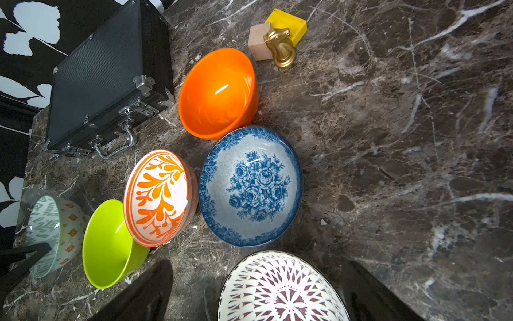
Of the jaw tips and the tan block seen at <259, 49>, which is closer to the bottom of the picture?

the jaw tips

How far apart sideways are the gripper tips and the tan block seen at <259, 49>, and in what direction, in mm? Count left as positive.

-5

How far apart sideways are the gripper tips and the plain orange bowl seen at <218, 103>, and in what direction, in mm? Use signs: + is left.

55

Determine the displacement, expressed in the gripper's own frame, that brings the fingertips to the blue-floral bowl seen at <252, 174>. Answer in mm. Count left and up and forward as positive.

[4, -27, 142]

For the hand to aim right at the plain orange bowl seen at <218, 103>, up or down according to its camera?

up

